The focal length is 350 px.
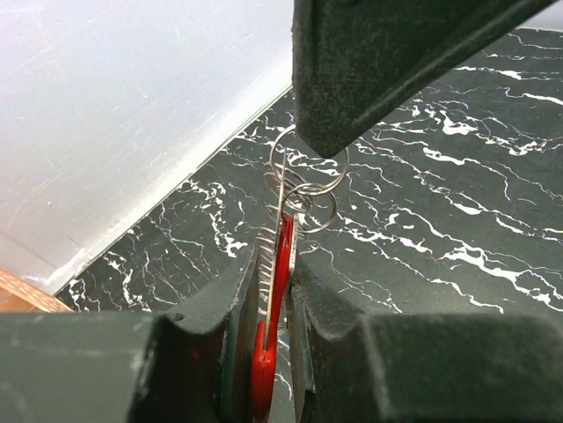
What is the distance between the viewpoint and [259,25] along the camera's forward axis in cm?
56.2

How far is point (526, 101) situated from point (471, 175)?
0.465 feet

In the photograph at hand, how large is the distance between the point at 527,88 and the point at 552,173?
14.9 cm

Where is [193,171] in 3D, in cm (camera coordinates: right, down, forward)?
(-13.2, -6.8, 55.8)

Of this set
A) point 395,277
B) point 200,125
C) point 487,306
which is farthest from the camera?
point 200,125

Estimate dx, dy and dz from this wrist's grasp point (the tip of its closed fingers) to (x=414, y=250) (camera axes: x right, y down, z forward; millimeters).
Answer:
(148, 20, 210)

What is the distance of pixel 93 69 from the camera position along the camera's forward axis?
0.432 meters

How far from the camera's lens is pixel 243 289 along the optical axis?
0.096m

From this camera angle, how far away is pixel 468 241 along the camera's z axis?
0.348 meters

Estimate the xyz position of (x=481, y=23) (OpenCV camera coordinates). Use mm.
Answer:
(38, -35, 63)

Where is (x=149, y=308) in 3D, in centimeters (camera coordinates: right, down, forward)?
(-15.4, 11.6, 42.0)

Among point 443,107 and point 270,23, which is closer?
point 443,107

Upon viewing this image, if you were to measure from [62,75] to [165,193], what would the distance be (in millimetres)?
207

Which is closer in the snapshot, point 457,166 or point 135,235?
point 457,166

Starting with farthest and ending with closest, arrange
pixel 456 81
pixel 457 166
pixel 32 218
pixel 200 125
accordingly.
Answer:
pixel 200 125 > pixel 456 81 > pixel 32 218 > pixel 457 166

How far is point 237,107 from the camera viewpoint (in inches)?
23.38

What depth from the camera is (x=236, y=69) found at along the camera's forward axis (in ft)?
1.856

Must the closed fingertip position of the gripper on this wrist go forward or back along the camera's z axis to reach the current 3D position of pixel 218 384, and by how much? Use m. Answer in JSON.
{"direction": "back", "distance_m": 0.089}

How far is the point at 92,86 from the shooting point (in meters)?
0.440

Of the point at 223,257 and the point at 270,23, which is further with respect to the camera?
the point at 270,23

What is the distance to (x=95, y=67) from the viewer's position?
43.3 cm

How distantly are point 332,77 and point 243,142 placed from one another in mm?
497

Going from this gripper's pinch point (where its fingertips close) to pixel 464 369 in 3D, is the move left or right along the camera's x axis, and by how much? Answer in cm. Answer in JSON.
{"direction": "right", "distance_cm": 1.9}

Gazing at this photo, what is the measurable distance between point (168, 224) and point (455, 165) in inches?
15.24

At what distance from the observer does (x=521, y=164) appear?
38.1 centimetres

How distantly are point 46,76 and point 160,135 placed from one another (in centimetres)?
16.1

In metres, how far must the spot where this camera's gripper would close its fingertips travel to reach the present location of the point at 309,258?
0.251
